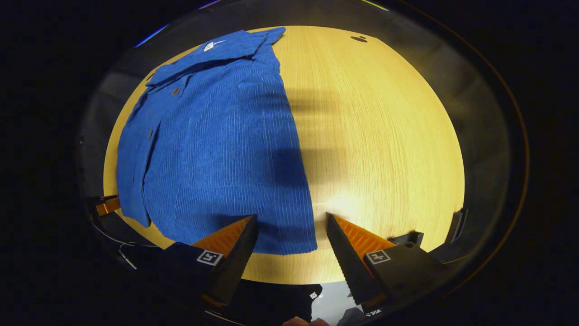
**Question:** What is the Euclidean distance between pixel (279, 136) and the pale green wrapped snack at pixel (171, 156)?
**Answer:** There isn't a pale green wrapped snack in this view.

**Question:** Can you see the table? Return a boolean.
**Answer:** True

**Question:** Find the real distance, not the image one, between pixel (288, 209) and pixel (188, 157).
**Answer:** 13.6 centimeters

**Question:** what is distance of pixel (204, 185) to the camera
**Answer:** 13.9 centimeters

